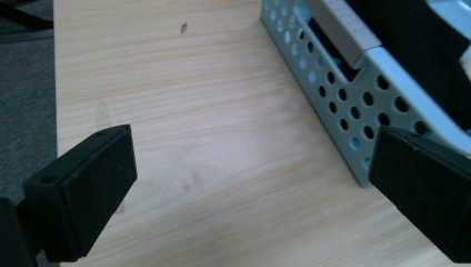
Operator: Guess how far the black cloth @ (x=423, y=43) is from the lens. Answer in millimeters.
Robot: The black cloth @ (x=423, y=43) appears at a camera distance of 178 millimeters.
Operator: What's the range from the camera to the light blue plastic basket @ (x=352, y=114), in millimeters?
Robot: The camera depth at the light blue plastic basket @ (x=352, y=114) is 157 millimeters.
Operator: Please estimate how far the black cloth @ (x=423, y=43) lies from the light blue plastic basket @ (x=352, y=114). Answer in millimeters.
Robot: From the black cloth @ (x=423, y=43) to the light blue plastic basket @ (x=352, y=114) it is 86 millimeters.
